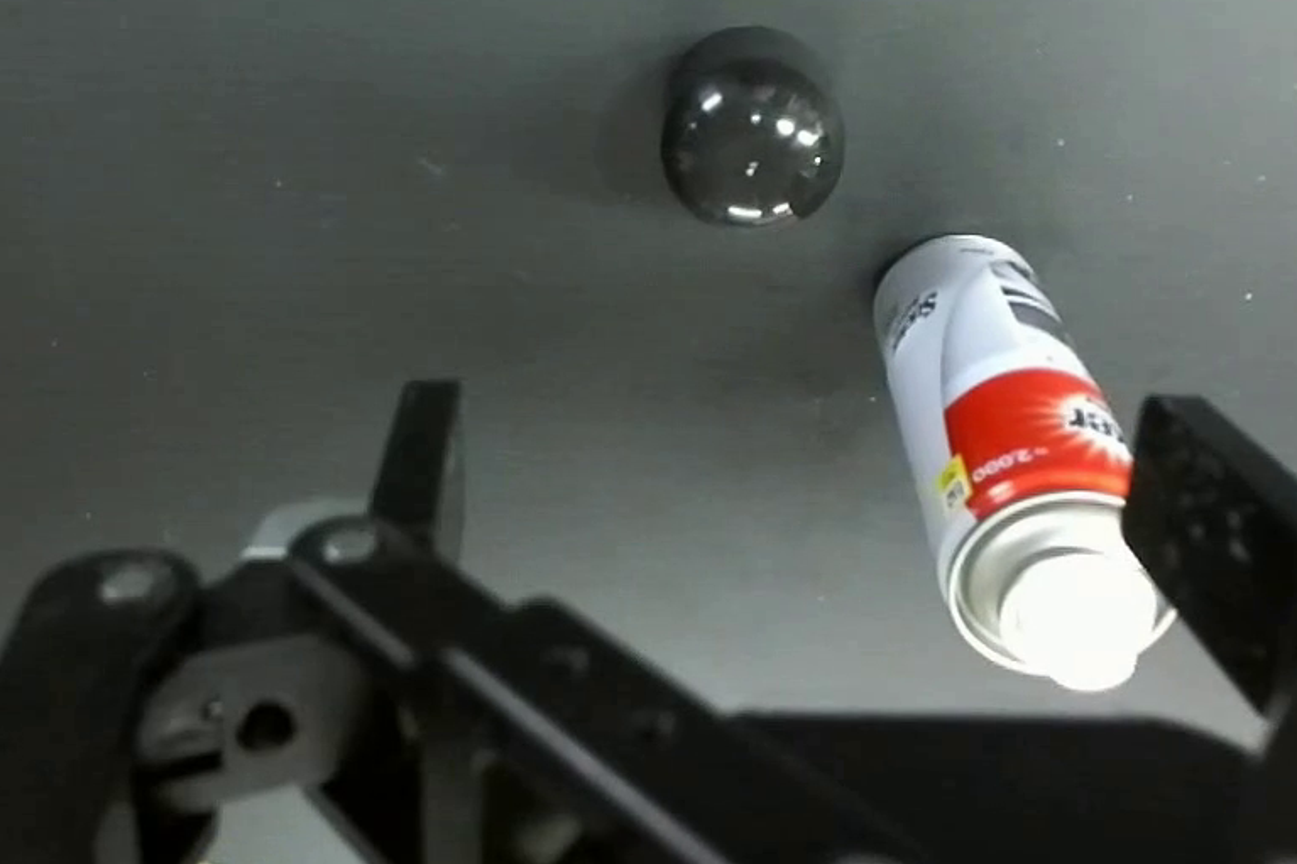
**Question:** To pass between the bottle at (x=1005, y=406) and the cap at (x=753, y=132) without going around either, which side of the cap at (x=753, y=132) should the fingers skim past, left or right?
**Answer:** right

**Question:** After the wrist spins the camera half a turn around its viewing axis, where would the bottle at (x=1005, y=406) be relative to the cap at (x=753, y=132): right or left?
**Answer:** left

**Question:** If objects in the photo were listed from top to bottom, which of the cap at (x=753, y=132) or the bottle at (x=1005, y=406) would come earlier?
**Answer:** the cap

